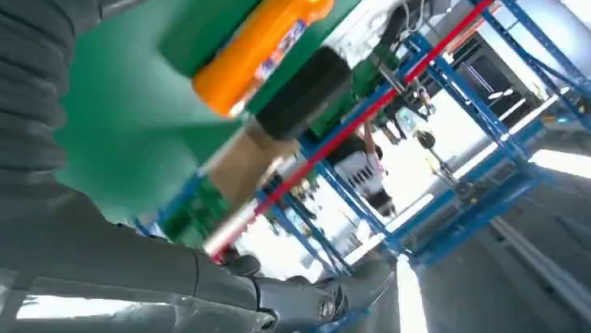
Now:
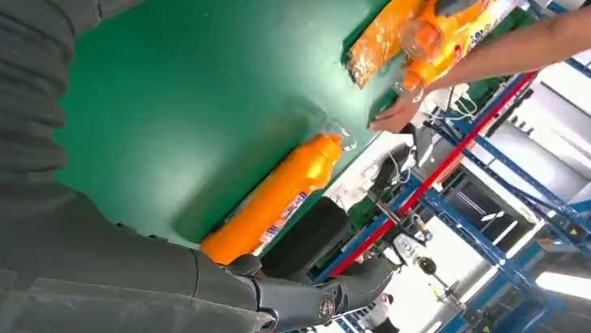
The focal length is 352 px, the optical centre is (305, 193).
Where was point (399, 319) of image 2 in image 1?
[393, 191]
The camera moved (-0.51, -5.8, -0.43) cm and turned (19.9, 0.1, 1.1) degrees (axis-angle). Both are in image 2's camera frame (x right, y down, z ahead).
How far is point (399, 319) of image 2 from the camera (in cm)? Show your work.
Same point in image 1: (393, 191)
Lens distortion: small
With the camera's turn undone = (393, 191) rotated by (-19.9, -0.1, -1.1) degrees = (399, 316)
Shift in y = 316 - 319 = -3 px, too small to triangulate
Estimated depth ≈ 544.1 cm
